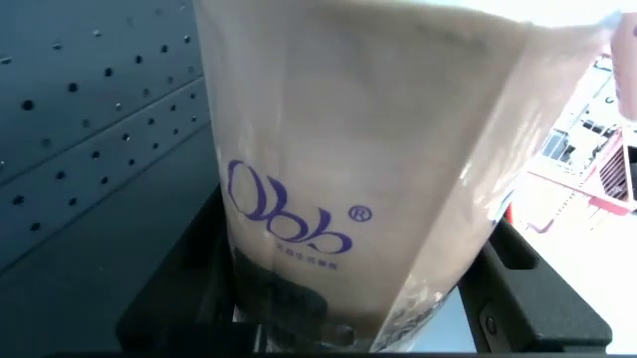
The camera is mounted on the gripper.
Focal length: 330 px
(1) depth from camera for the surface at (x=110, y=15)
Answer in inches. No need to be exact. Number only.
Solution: 8
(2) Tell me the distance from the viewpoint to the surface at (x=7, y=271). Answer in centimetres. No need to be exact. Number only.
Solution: 19
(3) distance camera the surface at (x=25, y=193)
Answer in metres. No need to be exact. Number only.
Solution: 0.19
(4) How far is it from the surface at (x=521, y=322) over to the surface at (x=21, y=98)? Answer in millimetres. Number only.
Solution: 241
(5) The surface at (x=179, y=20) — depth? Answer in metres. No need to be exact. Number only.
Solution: 0.25
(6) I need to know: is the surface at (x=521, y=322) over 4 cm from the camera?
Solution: Yes.
